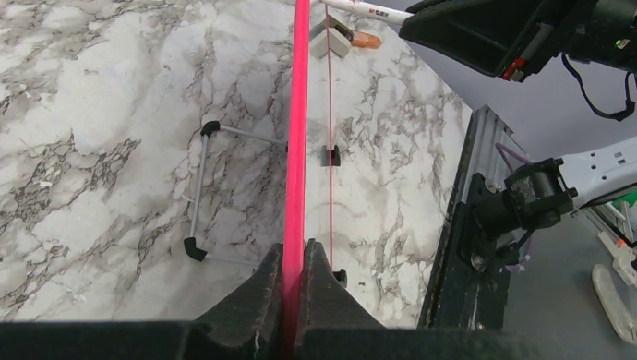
From where the camera stands, is point (602, 299) or point (152, 235) closer? Use a full sentence.

Of point (602, 299) and point (152, 235), the camera is closer to point (152, 235).

How far into the scene is point (211, 169), counting from the camera, in centimeters? A rough figure will do. Use a full sentence.

From where the picture was taken, point (211, 169) is about 42 centimetres away.

Could you check which is nearer to the camera, point (553, 7) or point (319, 49)? Use a full sentence.

Of point (553, 7) and point (319, 49), the lower depth value goes to point (553, 7).

how far away is point (518, 323) from the camera in this shot
Report lengths in centimeters. A rough figure will do. Use a full sentence.

The range from the camera to point (518, 323) is 59 centimetres.

For this image, determine the depth of point (511, 278). Report lengths in centimeters. A rough figure will do. Use a full sentence.

Relative to the camera, point (511, 278) sits at a depth of 63 centimetres.

Find the real distance, not the image one, between point (152, 235) and point (511, 278). Report lengths in centimeters. A rough figure will do. Use a full sentence.

Measured in 3D, the distance from point (152, 235) to point (511, 278) is 55 centimetres.

I'm wondering how far point (602, 299) is from point (319, 49). Report lengths in centimeters. A rough figure will do. Use a full sentence.

The Euclidean distance from point (319, 49) to point (602, 299) measures 72 centimetres.

